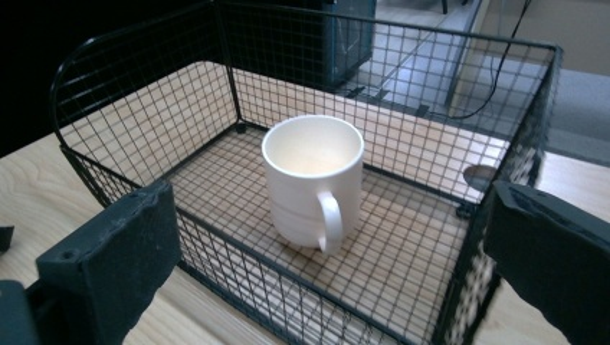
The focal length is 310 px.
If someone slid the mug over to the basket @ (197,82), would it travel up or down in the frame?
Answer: Up.
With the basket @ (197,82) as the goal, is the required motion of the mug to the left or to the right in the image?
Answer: Left.
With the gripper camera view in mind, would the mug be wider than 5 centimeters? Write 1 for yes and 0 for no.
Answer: 1
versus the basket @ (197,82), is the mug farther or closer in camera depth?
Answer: Closer.
